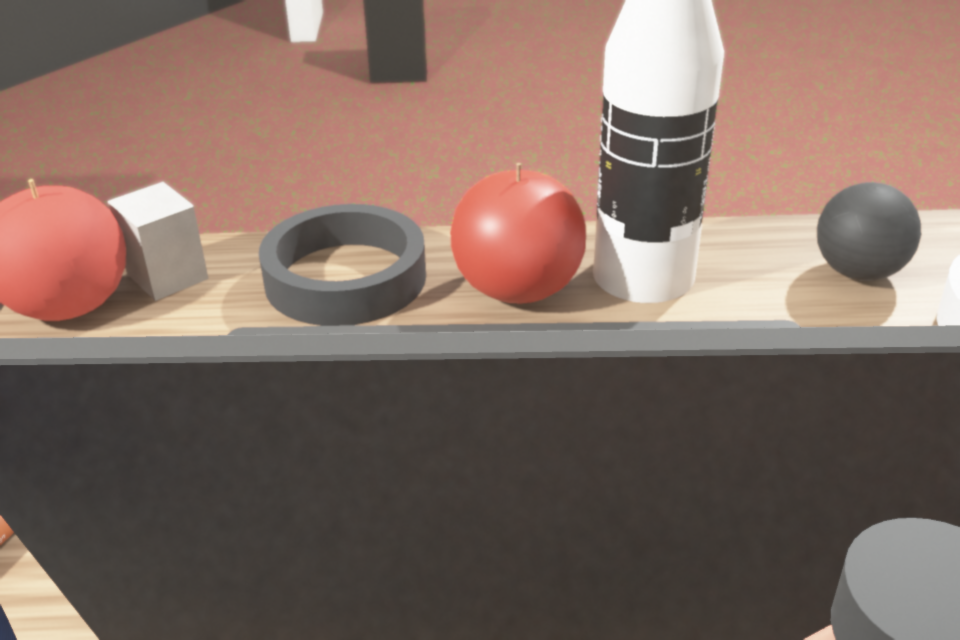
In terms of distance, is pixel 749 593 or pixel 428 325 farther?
pixel 428 325

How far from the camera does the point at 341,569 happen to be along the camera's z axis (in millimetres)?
323

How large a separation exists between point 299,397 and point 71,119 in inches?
98.59

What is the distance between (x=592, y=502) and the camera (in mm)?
290

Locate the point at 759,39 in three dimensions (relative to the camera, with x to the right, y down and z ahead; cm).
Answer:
(78.1, -78.4, 286.0)

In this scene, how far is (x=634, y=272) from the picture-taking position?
57.5 cm

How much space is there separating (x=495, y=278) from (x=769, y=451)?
0.970ft

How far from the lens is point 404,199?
215.6cm

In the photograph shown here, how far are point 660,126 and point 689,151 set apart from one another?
0.023 m

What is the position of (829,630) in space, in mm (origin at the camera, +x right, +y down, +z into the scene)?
(65, 58, 191)

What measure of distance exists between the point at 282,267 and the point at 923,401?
396mm

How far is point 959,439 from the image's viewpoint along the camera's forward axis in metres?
0.265

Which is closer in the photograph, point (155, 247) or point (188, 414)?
point (188, 414)

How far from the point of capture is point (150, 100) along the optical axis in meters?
2.591

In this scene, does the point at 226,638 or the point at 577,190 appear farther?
the point at 577,190

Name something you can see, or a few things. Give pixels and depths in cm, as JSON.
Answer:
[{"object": "block", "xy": [160, 240], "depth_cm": 57.9}, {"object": "laptop", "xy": [472, 475], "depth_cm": 27.8}]

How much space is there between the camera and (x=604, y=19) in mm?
3009

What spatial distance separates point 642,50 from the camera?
1.656ft
